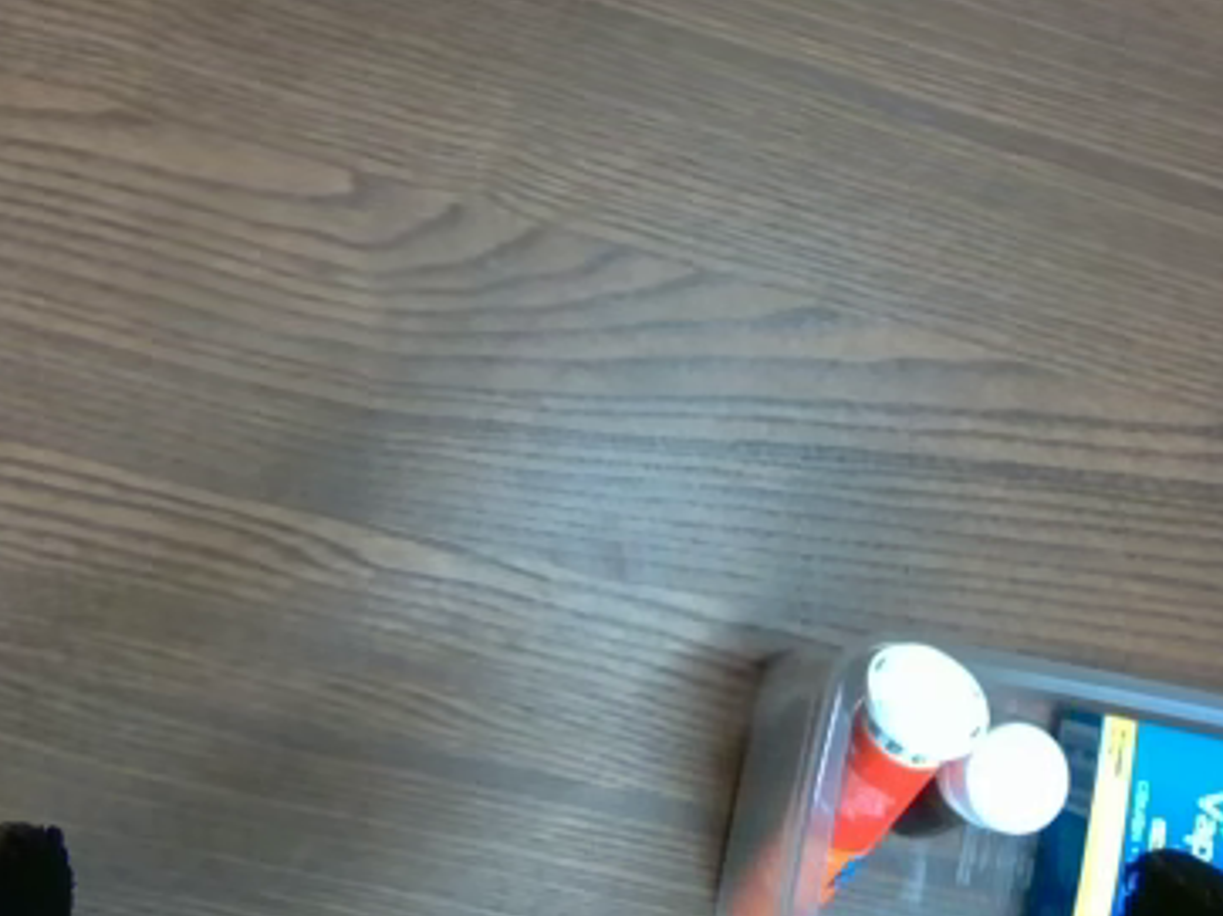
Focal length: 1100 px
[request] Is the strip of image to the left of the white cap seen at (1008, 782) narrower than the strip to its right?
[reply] no
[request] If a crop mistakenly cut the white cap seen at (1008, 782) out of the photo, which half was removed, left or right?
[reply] right
